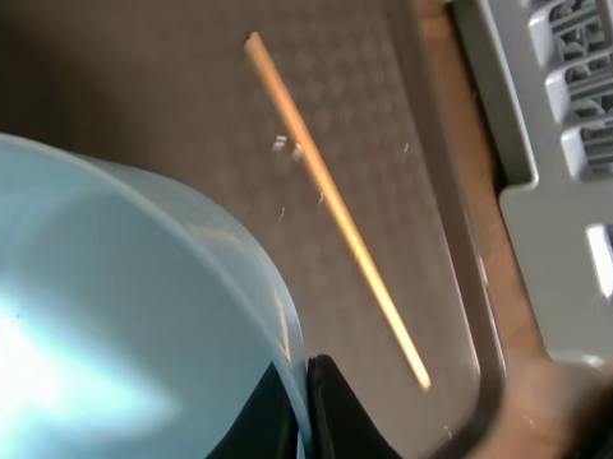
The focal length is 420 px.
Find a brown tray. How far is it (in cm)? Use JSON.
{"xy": [118, 80], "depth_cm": 18.8}
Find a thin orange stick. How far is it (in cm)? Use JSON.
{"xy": [253, 46], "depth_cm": 22.5}
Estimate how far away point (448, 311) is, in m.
0.294
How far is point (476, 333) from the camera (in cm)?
30.4
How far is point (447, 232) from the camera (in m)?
0.296
